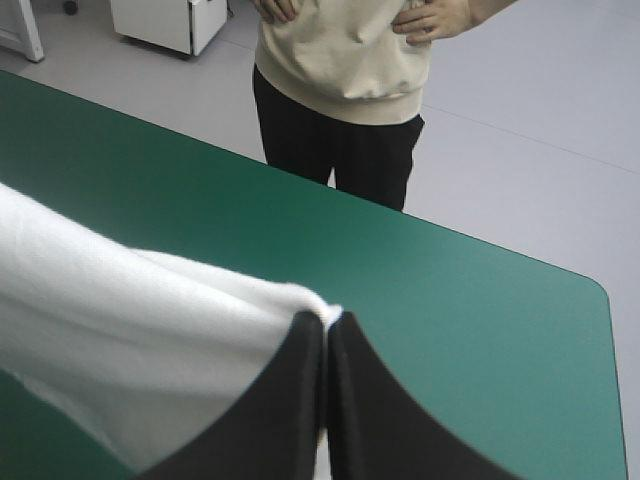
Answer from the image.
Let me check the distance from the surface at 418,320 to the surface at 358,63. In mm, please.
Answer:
approx. 431 mm
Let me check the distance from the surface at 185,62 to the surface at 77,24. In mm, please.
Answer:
approx. 542 mm
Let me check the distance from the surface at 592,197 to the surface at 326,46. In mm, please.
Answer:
approx. 1542 mm
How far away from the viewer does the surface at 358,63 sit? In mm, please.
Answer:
approx. 824 mm
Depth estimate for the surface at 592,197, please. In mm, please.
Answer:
approx. 1932 mm
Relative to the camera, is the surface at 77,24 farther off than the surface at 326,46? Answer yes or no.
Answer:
yes
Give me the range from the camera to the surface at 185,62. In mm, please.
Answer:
approx. 2213 mm
